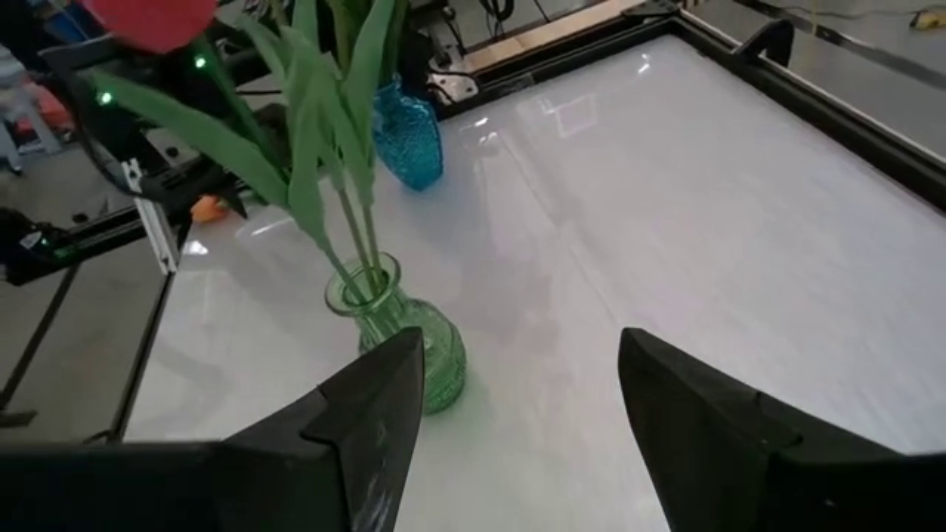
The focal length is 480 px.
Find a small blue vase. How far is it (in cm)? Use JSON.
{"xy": [405, 130], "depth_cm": 52.5}
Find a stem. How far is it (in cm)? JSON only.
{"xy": [370, 272], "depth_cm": 29.6}
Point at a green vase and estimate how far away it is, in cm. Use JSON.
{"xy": [392, 311], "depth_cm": 30.9}
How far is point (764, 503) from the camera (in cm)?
6.0
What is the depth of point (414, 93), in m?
0.609
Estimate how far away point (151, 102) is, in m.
0.153
